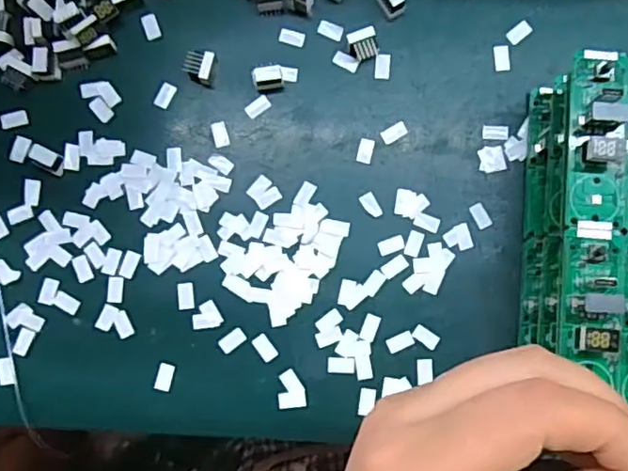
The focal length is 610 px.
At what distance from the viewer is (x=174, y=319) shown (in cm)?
27.0

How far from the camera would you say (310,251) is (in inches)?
10.68

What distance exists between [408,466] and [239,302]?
5.32 inches

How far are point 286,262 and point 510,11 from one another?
0.502 feet

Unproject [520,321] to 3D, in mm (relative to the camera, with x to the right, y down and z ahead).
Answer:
(89, 37, 262)

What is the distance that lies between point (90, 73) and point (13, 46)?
35 mm

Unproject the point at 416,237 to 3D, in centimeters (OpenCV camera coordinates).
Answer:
(4.5, 0.1, 27.0)

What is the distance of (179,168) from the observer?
27.8 centimetres

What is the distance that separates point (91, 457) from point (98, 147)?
0.719 meters

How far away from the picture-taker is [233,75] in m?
0.282

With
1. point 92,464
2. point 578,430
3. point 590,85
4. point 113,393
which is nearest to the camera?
point 578,430

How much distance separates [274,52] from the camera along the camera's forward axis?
0.283m

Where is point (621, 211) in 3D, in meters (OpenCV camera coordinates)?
(0.115, -0.009, 0.225)

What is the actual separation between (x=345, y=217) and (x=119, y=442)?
0.701m

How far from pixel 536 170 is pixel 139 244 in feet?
0.584

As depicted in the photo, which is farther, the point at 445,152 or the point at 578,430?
the point at 445,152

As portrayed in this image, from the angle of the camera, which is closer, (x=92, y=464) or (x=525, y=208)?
(x=525, y=208)

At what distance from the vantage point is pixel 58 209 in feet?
0.915

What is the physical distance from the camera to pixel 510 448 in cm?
14.7

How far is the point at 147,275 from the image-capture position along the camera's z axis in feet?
0.894

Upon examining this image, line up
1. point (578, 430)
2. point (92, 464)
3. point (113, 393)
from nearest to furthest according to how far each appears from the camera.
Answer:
point (578, 430), point (113, 393), point (92, 464)

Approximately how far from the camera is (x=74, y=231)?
27.6 cm

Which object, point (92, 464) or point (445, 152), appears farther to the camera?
point (92, 464)
